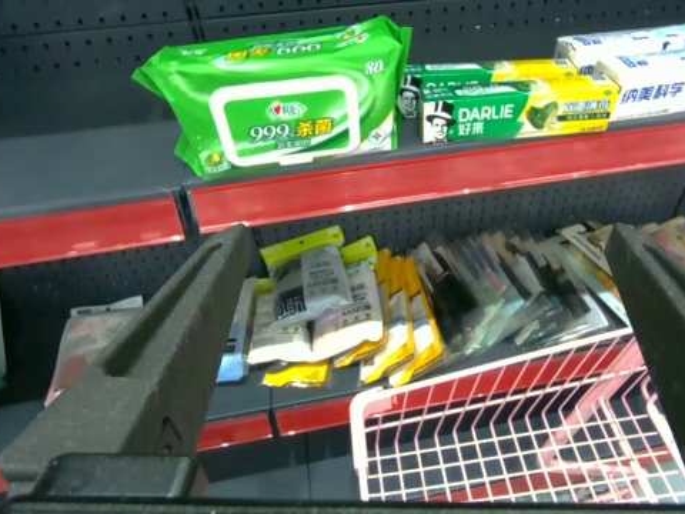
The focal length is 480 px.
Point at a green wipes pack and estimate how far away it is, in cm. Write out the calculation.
Pixel: (281, 99)
Opposite edges: (175, 114), (400, 82)
Size in pixels = √((400 - 175)² + (114 - 82)²) = 227 px
True size ≈ 18.2 cm
Distance from the camera = focal length × true size / size in pixels = 480 × 18.2 / 227 = 38.5 cm
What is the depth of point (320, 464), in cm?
105.6
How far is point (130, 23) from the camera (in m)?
0.591
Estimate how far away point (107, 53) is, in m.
0.606
